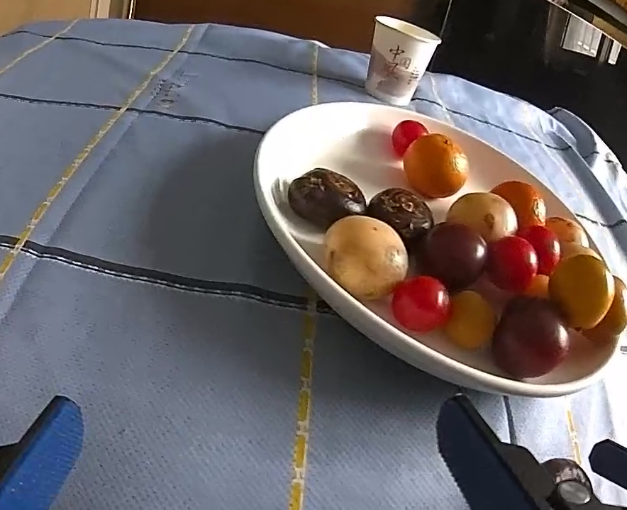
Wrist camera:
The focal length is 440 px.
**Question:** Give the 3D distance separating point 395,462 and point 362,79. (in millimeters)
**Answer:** 431 millimeters.

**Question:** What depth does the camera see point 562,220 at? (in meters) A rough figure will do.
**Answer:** 0.28 meters.

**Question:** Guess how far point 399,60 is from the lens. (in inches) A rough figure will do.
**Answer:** 16 inches.

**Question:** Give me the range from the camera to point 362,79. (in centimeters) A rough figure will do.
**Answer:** 48 centimeters.

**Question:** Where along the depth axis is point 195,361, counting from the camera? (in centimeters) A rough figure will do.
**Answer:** 18 centimeters.

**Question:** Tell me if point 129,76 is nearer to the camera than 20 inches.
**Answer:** Yes.

